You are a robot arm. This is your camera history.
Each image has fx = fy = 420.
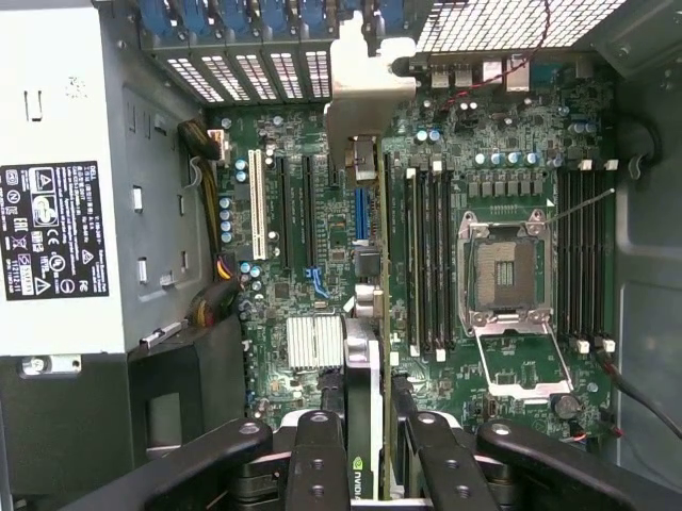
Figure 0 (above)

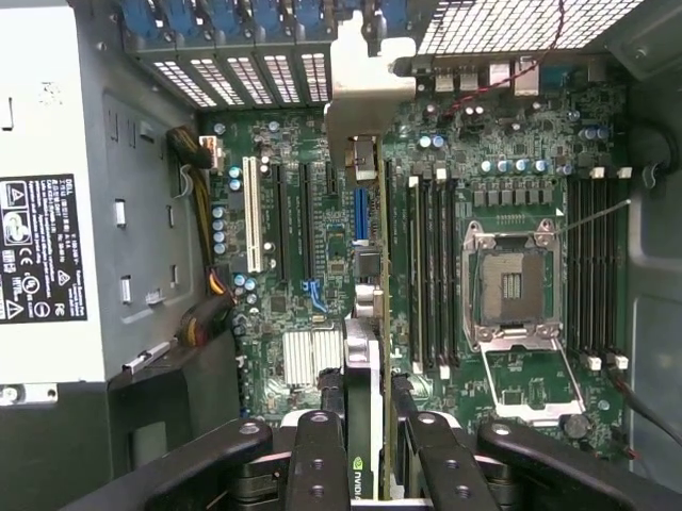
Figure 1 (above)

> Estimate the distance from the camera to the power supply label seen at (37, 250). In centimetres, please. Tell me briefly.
Approximately 18.1 cm.
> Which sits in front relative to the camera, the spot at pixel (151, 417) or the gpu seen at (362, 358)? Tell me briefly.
It's the gpu seen at (362, 358).
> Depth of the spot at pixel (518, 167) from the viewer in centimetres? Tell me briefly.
31.2 cm, roughly.
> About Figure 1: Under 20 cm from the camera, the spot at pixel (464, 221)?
no
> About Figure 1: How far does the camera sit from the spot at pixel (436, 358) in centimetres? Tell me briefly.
Depth: 32.4 cm.
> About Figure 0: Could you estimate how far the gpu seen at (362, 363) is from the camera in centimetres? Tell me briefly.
Roughly 13.3 cm from the viewpoint.
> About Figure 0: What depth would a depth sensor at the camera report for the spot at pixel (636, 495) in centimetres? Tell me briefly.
The depth is 7.5 cm.
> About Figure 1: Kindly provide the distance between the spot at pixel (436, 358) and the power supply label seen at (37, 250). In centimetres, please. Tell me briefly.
Somewhere around 26.4 cm.
